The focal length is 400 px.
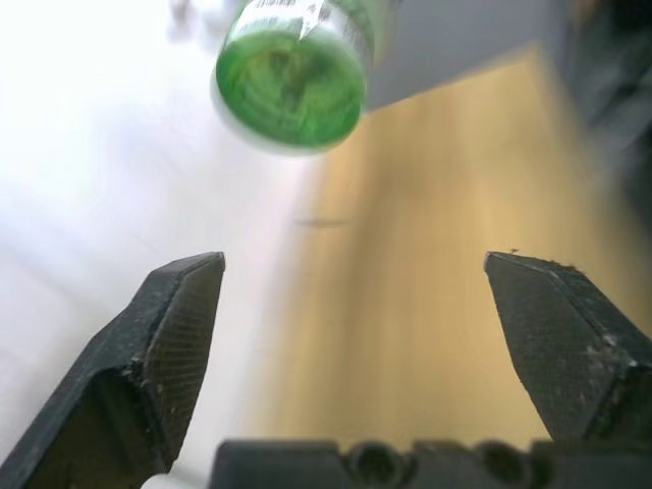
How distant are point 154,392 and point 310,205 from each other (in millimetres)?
449

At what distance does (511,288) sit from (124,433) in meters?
0.082

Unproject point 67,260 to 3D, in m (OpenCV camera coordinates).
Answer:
(-0.150, 0.011, 0.234)

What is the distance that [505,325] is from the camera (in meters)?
0.095

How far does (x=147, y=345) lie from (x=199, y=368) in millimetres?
24

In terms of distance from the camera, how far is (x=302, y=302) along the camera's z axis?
415mm

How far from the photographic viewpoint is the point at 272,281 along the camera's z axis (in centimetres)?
39.8

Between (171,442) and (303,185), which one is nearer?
(171,442)

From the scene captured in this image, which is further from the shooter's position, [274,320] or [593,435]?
[274,320]

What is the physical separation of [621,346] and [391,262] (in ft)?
1.033

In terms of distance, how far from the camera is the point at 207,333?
9.1cm

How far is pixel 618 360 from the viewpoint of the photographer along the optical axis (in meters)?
0.060

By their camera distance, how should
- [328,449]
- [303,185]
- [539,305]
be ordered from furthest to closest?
[303,185] → [539,305] → [328,449]

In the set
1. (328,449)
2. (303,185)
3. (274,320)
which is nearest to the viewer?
(328,449)

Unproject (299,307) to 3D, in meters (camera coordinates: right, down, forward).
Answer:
(-0.027, 0.067, 0.413)

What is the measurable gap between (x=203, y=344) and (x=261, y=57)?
0.094 meters

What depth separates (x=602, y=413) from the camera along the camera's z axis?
2.49 inches

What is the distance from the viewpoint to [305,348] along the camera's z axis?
370 millimetres

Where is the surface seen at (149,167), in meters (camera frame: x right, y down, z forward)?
(-0.135, -0.056, 0.308)

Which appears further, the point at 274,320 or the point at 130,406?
the point at 274,320

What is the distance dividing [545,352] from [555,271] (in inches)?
0.63

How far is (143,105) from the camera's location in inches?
12.67

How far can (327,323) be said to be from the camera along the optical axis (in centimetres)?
37.3
